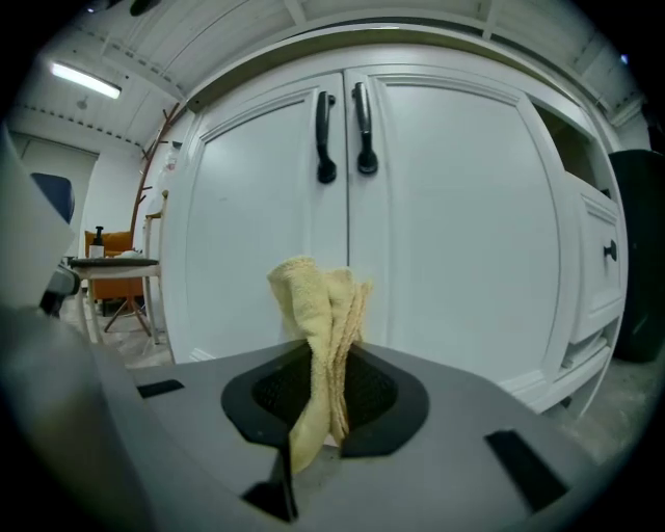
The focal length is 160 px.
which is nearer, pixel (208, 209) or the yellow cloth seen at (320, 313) the yellow cloth seen at (320, 313)
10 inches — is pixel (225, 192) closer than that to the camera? yes
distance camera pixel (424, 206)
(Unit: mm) approximately 116 millimetres
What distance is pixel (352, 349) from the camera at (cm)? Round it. approximately 9 centimetres
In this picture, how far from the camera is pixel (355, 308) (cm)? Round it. approximately 10 centimetres
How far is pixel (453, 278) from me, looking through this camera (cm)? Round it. approximately 11 centimetres
